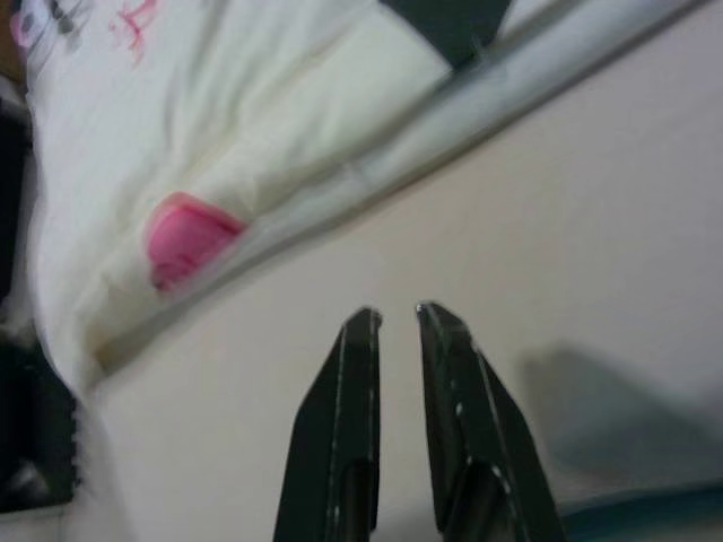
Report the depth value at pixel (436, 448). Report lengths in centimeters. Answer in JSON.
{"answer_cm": 8.0}
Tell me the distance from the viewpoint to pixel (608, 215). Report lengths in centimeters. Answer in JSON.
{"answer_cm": 13.8}
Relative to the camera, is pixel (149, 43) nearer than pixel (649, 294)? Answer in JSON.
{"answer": false}
